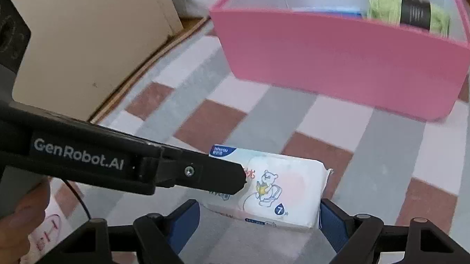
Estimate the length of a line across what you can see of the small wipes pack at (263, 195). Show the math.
True size ≈ 3.8 cm
Edges: (259, 223), (271, 154)
Apparent size = √((271 − 259)² + (223 − 154)²) = 70 px
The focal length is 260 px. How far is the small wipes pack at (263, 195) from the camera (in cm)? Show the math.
Depth = focal length × true size ÷ apparent size = 260 × 3.8 ÷ 70 = 14.1 cm
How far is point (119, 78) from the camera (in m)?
0.409
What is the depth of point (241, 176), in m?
0.131
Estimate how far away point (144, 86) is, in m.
0.391
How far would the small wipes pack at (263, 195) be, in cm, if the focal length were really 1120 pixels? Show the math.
Depth = focal length × true size ÷ apparent size = 1120 × 3.8 ÷ 70 = 60.8 cm
